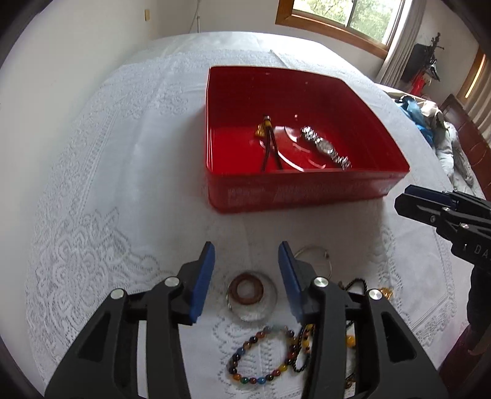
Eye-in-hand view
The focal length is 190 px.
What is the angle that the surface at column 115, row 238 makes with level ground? approx. 0°
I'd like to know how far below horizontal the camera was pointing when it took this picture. approx. 61°
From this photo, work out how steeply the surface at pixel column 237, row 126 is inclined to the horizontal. approx. 1°
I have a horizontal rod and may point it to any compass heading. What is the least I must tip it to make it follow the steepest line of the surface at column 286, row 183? approx. 89°
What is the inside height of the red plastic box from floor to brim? approx. 6.5 cm
